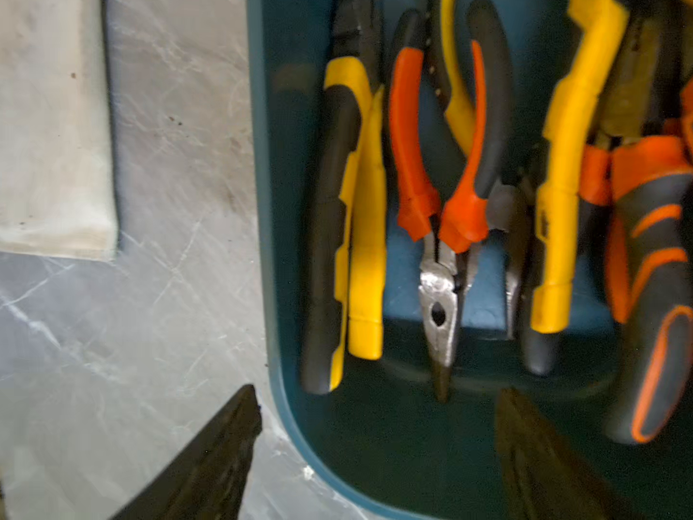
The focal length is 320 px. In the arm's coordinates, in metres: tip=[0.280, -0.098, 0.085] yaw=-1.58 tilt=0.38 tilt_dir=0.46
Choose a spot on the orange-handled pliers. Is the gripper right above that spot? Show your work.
Orange-handled pliers: pixel (451, 243)
Where the gripper would land: (399, 303)
Offset right in the image: about 0.025 m
Offset up in the image: about 0.035 m
Image right, in the arm's axes = (cos(yaw), sin(yaw)) = (cos(-1.58), sin(-1.58)) = (-0.009, -1.000)
Image up, in the arm's axes = (-sin(yaw), cos(yaw)) = (1.000, -0.009)
Move = offset right * image right + offset up * image up = 0.025 * (-0.009, -1.000) + 0.035 * (1.000, -0.009) = (0.035, -0.025) m
Goal = tip + move = (0.280, -0.098) + (0.035, -0.025) = (0.315, -0.123) m
Distance to move = sqrt(0.035^2 + (-0.025)^2) = 0.043 m
Lined up (within 0.02 m)? 0.043 >= 0.02, so no
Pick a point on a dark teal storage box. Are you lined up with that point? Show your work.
Dark teal storage box: pixel (400, 450)
Where the gripper would land: (399, 303)
Offset right in the image: about 0.005 m
Offset up in the image: about -0.042 m
Image right, in the arm's axes = (cos(yaw), sin(yaw)) = (cos(-1.58), sin(-1.58)) = (-0.009, -1.000)
Image up, in the arm's axes = (-sin(yaw), cos(yaw)) = (1.000, -0.009)
Move = offset right * image right + offset up * image up = 0.005 * (-0.009, -1.000) + (-0.042) * (1.000, -0.009) = (-0.042, -0.005) m
Goal = tip + move = (0.280, -0.098) + (-0.042, -0.005) = (0.238, -0.103) m
Distance to move = sqrt((-0.042)^2 + (-0.005)^2) = 0.042 m
Lined up (within 0.02 m)? 0.042 >= 0.02, so no
